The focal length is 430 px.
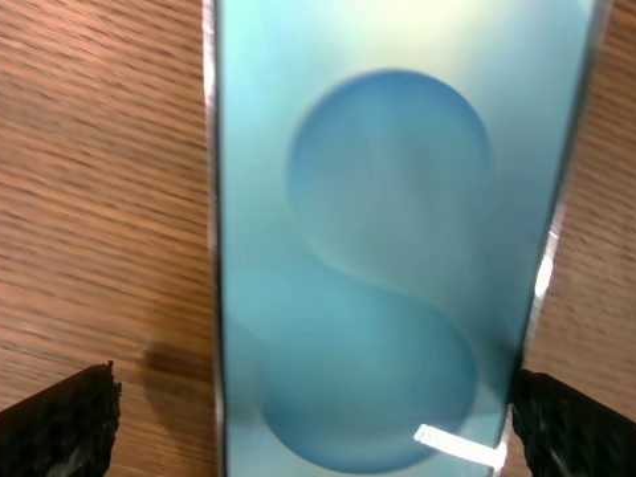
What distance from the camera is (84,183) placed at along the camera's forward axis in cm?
9.2

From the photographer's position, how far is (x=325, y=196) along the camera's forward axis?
0.280ft

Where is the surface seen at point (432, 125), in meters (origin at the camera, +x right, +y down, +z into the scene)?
(0.022, -0.022, 0.082)

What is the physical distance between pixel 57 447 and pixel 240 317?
40 mm

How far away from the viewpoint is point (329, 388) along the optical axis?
9.8 cm

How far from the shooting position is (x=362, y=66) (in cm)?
7.8

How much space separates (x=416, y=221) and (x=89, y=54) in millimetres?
73

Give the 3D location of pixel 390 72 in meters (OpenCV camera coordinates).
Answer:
(0.013, -0.031, 0.079)

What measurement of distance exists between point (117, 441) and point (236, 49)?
0.102 meters

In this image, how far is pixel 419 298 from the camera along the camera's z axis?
3.61 inches

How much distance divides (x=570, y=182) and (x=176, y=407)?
0.354 ft

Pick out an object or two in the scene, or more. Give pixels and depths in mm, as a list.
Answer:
- phone (391,239): 88 mm

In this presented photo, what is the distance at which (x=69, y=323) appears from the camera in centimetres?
10.2

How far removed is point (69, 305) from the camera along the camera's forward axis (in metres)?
0.101

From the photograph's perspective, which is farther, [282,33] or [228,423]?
[228,423]

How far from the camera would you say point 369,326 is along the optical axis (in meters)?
0.093

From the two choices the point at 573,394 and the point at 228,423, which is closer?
the point at 573,394
